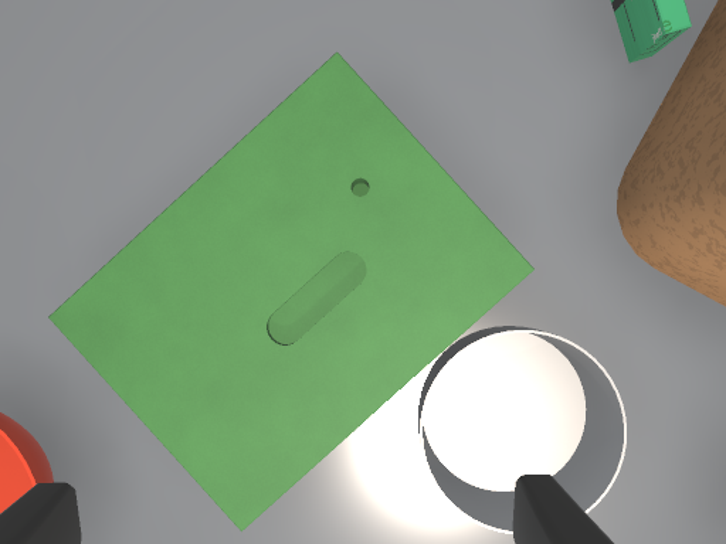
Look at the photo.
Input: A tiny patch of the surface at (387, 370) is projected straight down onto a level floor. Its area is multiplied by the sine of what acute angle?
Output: around 90 deg
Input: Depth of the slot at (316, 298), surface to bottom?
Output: around 0.4 cm
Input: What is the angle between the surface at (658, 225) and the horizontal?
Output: around 90 deg
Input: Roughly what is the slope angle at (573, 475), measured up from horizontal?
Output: around 83 deg
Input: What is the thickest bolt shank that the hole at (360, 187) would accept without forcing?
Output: around 0.7 cm
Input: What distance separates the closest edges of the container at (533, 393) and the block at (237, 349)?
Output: around 0.7 cm
